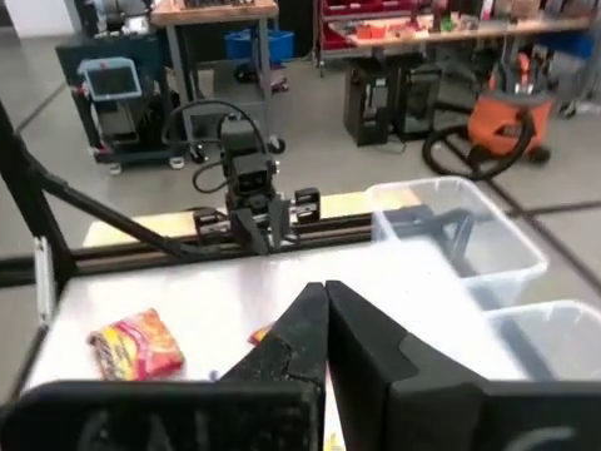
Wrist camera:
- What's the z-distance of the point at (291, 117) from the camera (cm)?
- Roughly 350.9 cm.
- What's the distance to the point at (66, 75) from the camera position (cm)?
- Somewhere near 236.1 cm.
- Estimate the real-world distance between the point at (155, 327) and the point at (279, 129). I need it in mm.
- Approximately 2880 mm.
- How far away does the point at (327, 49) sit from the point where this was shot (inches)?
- It's roughly 160.8 in from the lens.
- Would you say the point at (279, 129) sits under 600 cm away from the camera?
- yes
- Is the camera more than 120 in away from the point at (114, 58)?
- no
